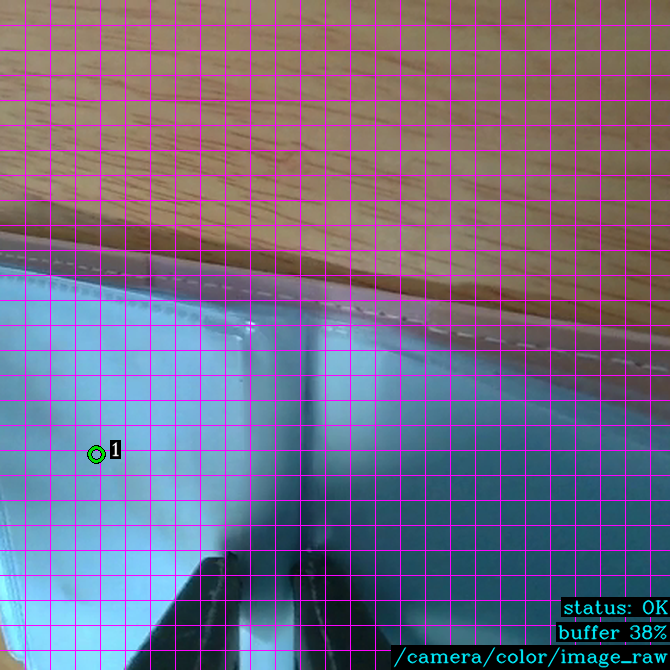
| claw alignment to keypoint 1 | Left by 0.028m, up by 0.015m |
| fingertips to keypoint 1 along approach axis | 0.014m |
